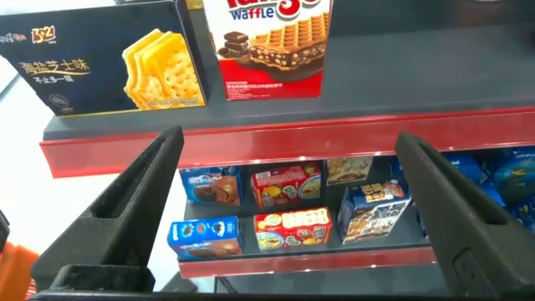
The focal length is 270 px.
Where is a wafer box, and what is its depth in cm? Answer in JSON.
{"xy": [272, 42], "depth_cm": 22.5}
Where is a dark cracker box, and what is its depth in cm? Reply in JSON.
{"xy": [109, 58], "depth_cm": 22.6}
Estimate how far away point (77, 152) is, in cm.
26.1
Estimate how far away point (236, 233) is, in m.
0.490
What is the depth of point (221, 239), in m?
0.488
